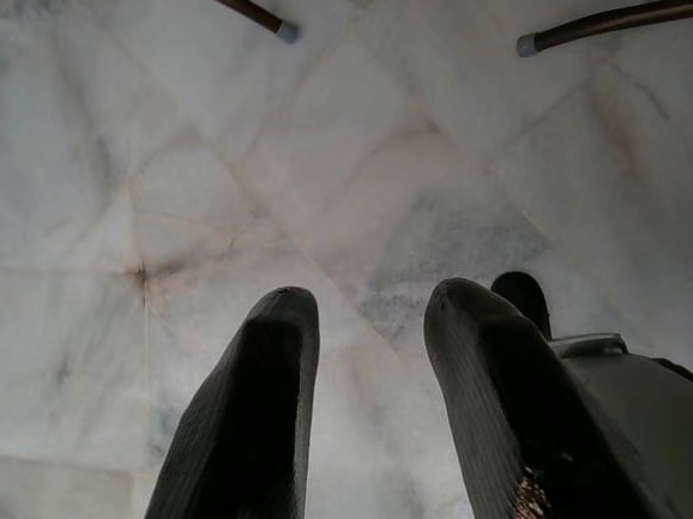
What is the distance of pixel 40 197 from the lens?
82.2 cm

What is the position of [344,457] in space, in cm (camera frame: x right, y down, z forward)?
(-0.3, 28.6, 68.9)

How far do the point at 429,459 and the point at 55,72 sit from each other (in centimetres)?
88.2

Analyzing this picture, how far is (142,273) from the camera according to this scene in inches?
30.05

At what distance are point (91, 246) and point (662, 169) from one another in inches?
33.32

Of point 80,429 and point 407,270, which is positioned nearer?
point 407,270

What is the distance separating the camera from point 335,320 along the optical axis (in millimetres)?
693

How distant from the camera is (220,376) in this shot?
68 mm

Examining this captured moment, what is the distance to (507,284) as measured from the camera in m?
0.636

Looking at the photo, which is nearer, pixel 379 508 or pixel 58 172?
pixel 379 508

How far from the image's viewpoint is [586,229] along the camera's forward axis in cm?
62.9

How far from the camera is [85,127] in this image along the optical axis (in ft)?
2.641

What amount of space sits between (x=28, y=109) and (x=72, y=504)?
69.1 cm

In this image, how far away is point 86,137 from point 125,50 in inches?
6.19

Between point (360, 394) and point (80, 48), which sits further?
point (80, 48)

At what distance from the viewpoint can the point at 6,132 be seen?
0.847 metres

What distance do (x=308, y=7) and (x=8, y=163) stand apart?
23.46 inches

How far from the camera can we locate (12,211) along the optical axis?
83.7 centimetres

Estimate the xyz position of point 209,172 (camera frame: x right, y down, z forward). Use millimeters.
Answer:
(-211, -134, 738)

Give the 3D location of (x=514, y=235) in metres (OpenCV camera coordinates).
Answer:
(0.224, -0.032, 0.645)

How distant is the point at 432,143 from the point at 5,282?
768 mm
